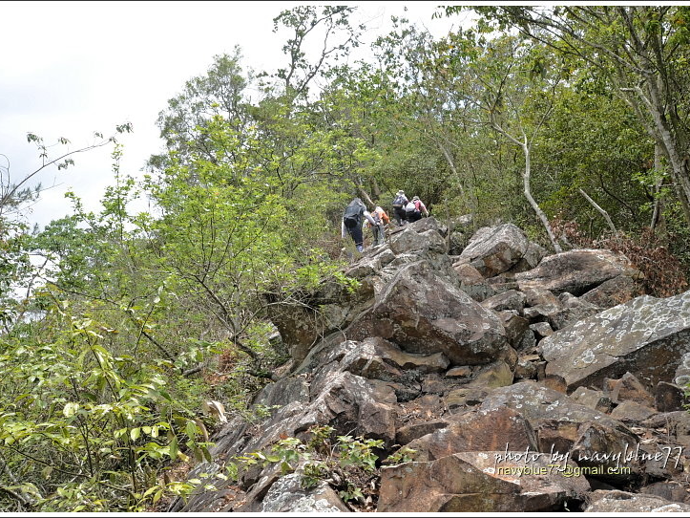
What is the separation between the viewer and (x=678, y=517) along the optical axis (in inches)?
128

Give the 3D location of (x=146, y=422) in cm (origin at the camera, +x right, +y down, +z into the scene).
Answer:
(-236, 194, 654)

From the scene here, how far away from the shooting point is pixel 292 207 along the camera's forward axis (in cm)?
1519

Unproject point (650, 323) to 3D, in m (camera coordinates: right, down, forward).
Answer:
(3.60, 0.76, 6.47)

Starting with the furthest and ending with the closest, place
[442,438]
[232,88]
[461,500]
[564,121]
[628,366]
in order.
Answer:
[232,88], [564,121], [628,366], [442,438], [461,500]

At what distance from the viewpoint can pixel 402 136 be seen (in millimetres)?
26289

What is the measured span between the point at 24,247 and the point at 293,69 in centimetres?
1935

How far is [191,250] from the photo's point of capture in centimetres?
872

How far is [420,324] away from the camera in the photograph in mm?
7431

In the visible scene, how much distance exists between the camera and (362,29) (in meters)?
23.2

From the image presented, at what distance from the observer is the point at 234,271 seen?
29.5 ft

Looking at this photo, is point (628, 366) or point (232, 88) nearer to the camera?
point (628, 366)

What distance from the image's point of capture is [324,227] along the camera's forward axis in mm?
17611

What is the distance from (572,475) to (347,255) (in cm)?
1449

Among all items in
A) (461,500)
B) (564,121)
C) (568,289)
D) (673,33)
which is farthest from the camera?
(564,121)

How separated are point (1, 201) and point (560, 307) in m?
8.39

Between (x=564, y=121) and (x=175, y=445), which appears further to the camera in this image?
(x=564, y=121)

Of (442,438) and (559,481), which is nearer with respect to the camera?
(559,481)

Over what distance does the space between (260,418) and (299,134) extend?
10789mm

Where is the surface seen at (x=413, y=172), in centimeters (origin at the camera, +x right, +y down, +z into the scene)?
(331, -416, 2651)

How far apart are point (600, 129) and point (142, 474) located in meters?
14.1

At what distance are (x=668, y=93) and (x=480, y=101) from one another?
12223mm

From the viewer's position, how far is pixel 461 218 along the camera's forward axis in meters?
21.2
